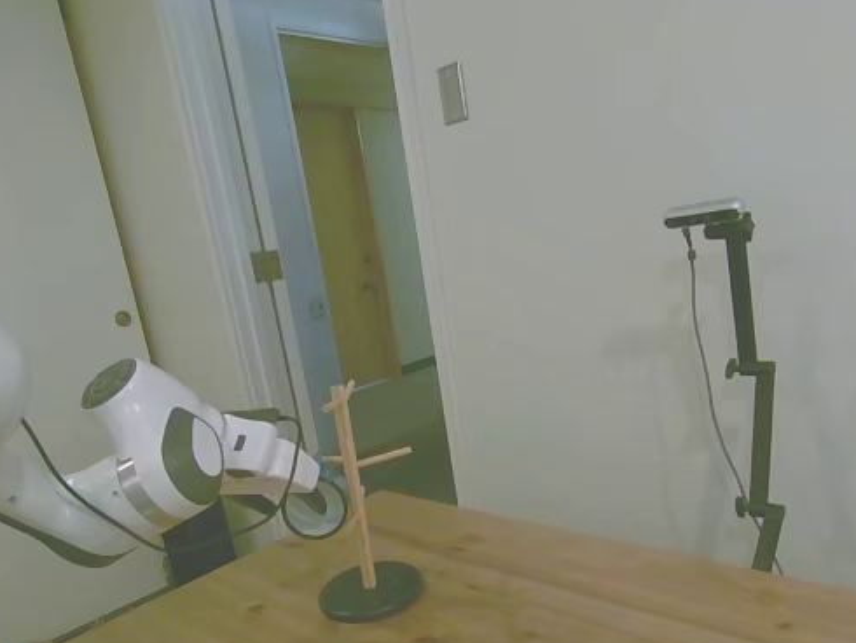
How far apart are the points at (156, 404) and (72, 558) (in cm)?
17.1
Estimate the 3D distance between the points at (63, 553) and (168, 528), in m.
0.097
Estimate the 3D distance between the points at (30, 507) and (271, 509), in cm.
38.1
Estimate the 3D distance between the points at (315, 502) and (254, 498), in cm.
9.4
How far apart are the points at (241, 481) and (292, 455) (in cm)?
8.8
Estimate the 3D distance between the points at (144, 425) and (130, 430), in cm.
1.4
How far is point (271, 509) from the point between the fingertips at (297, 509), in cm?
4.1
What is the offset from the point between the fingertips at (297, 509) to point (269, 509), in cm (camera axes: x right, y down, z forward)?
-4.1, 0.1, 0.4
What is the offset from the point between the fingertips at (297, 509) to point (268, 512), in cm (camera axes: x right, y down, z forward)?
-4.3, 0.5, 0.0
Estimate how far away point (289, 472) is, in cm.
82.0
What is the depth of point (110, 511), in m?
0.671
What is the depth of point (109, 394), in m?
0.684
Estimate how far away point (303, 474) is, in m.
0.839
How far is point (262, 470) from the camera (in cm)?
79.2
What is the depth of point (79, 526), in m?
0.672
